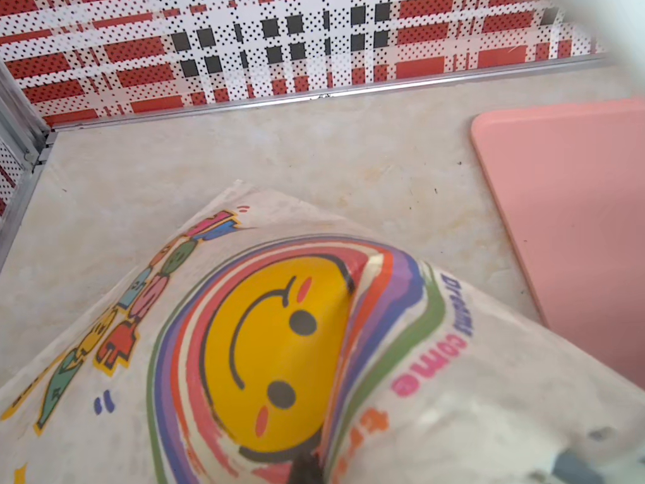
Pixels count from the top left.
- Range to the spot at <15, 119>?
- around 20.5 inches
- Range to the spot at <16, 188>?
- around 21.1 inches
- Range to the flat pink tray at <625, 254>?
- around 14.7 inches
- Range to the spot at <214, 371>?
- around 5.4 inches
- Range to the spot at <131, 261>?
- around 16.0 inches
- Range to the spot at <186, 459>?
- around 5.2 inches
